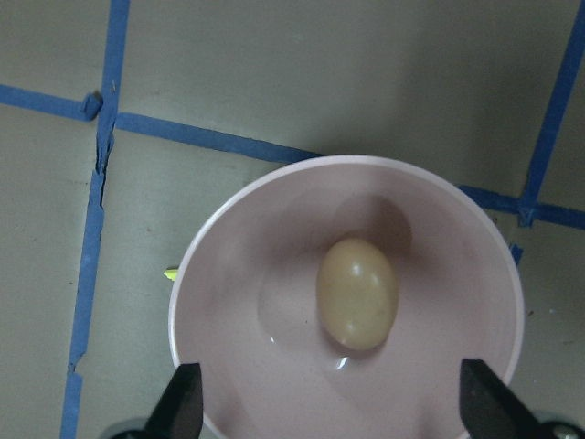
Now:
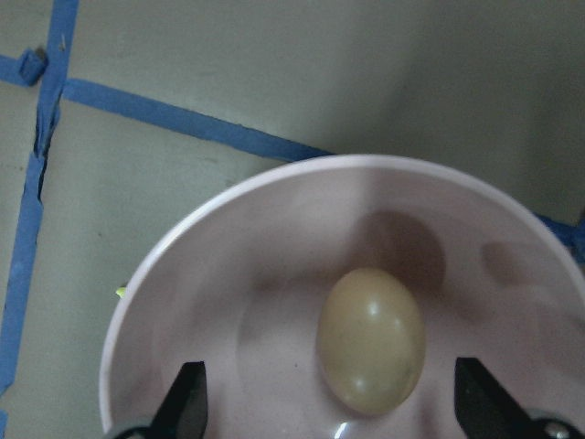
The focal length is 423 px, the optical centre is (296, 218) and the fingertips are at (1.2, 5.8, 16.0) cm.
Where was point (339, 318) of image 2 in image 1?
[332, 280]
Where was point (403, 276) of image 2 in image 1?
[381, 245]
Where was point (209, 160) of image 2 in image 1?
[229, 167]
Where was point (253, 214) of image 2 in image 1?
[264, 205]
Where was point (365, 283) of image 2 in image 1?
[349, 251]
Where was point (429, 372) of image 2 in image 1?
[402, 316]
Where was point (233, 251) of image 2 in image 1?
[252, 232]
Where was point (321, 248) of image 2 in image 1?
[317, 226]
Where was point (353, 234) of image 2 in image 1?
[341, 214]
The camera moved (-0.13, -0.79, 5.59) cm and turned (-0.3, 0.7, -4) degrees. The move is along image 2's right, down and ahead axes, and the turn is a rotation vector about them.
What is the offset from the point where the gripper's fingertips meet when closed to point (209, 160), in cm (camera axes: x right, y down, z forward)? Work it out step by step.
Match in image 1: (229, 167)
Lens distortion: small
Without the rotation = (229, 167) rotated by (0.3, -0.7, 4) degrees = (227, 160)
Shift in x = 227 - 209 = 18 px
Pixels from centre = 227 - 296 = -69 px
Depth = (focal length * move right - pixels from centre * move ahead) / shift = (423 * (-0.13) - (-69) * 5.59) / 18 = (-54.99 - (-385.71)) / 18 = 330.72 / 18 = 18.4 cm
Right of the camera = (x - centre x) * depth / focal length = (209 - 296) * 18.4 / 423 = -3.8 cm
Down from the camera = (y - centre y) * depth / focal length = (160 - 218) * 18.4 / 423 = -2.5 cm
From the fingertips = (right, down, depth) - fingertips = (-3.8, -2.5, 18.4) - (1.2, 5.8, 16.0) = (-5.0, -8.3, 2.4) cm
If I closed now, would that point be between the fingertips? no
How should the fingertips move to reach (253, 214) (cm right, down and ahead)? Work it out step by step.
Match in image 1: (264, 205)
Lens distortion: small
Without the rotation = (264, 205) rotated by (0.3, -0.7, 4) degrees = (260, 200)
Shift in y = 200 - 214 = -14 px
Pixels from centre = 200 - 218 = -18 px
Depth = (focal length * move down - pixels from centre * move ahead) / shift = (423 * (-0.79) - (-18) * 5.59) / (-14) = (-334.17 - (-100.62)) / (-14) = -233.55 / (-14) = 16.7 cm
Right of the camera = (x - centre x) * depth / focal length = (253 - 296) * 16.7 / 423 = -1.7 cm
Down from the camera = (y - centre y) * depth / focal length = (214 - 218) * 16.7 / 423 = -0.2 cm
From the fingertips = (right, down, depth) - fingertips = (-1.7, -0.2, 16.7) - (1.2, 5.8, 16.0) = (-2.9, -6.0, 0.7) cm
If I closed now, would that point be between the fingertips? no
